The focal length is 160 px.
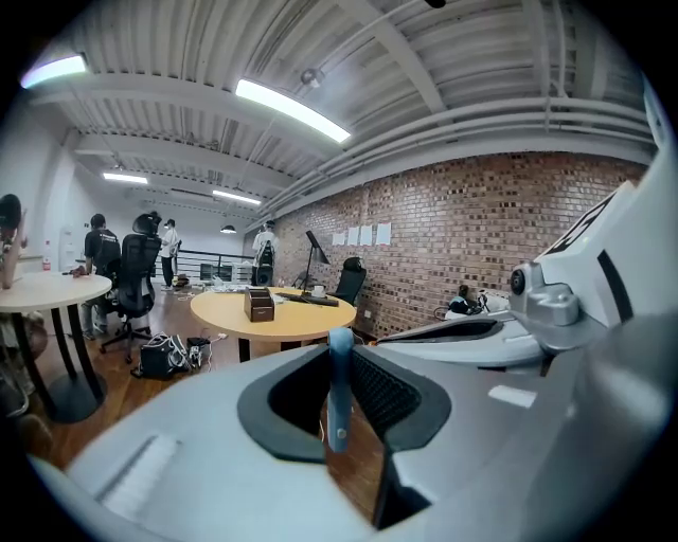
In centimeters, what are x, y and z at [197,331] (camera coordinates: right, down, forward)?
(-183.0, 82.1, 159.6)

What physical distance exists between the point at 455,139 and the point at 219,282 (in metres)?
5.68

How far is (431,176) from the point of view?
65.24 inches

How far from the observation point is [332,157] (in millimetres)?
2310

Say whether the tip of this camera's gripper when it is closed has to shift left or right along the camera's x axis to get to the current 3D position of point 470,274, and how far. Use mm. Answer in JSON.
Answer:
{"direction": "right", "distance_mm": 1327}

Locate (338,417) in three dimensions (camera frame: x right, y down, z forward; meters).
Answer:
(0.000, 0.117, 0.099)

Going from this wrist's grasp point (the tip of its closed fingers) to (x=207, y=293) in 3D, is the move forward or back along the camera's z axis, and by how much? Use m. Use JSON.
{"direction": "forward", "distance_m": 0.757}

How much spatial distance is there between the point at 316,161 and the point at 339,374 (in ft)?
11.82

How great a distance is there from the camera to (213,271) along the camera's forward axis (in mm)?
4167

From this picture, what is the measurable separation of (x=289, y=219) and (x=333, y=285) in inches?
104.80

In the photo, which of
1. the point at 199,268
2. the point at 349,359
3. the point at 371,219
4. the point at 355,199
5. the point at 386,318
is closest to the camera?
the point at 349,359

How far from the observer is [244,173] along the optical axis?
8.934 feet

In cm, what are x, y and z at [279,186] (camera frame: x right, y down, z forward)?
(-138.9, -192.1, 337.1)

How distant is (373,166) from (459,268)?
6.595ft

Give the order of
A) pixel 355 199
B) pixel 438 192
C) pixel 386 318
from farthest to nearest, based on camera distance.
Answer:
pixel 355 199, pixel 386 318, pixel 438 192

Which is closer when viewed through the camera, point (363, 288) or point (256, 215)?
point (363, 288)

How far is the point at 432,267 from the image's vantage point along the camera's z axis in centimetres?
164.2

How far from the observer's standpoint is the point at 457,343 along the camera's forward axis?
0.08 metres

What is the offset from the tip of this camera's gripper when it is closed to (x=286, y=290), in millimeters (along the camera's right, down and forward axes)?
(-465, 138, 1248)

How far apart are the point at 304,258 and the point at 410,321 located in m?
2.60

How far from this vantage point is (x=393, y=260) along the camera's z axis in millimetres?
2004

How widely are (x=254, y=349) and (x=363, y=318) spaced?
1.51 meters

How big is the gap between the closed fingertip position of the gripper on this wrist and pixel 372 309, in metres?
2.19

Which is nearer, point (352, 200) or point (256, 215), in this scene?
point (352, 200)

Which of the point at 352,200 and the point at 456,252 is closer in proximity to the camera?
the point at 456,252

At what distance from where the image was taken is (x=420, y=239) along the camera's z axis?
1.77 m

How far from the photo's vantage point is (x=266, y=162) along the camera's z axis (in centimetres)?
290.3
